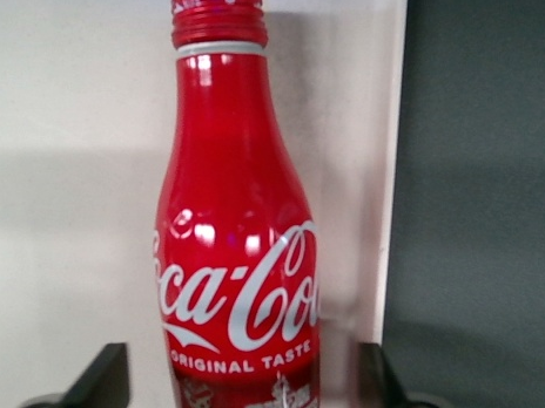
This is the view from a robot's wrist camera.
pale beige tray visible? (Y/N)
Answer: Y
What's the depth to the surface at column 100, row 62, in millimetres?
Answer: 177 millimeters
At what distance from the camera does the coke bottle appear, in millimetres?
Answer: 123 millimeters
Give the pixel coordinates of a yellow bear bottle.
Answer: There isn't a yellow bear bottle in this view.
